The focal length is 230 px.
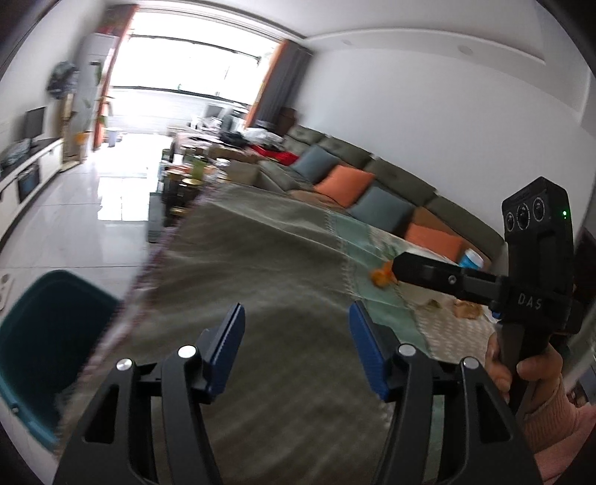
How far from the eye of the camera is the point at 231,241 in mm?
249

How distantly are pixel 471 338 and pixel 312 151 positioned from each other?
227.0 cm

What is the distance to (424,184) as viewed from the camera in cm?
162.4

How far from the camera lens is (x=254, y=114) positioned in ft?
10.138

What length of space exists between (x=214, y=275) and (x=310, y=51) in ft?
13.667

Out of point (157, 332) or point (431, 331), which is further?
point (431, 331)

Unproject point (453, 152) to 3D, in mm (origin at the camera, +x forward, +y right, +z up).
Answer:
(1504, 1304, 806)

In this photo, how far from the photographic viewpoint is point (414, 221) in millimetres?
1539

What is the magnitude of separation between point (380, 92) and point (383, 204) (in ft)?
4.927

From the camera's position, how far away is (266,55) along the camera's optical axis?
10.956 feet

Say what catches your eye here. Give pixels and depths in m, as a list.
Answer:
- tablecloth (283, 254): 0.275 m

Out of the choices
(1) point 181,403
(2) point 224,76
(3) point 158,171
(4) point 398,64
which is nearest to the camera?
(1) point 181,403

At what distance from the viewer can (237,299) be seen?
0.188 meters

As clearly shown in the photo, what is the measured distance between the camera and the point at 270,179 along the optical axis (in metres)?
2.018

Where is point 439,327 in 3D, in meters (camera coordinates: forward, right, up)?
(0.273, 0.203, -0.115)

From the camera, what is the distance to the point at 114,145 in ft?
7.741

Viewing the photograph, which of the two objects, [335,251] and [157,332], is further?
[335,251]

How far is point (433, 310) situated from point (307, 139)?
104.31 inches
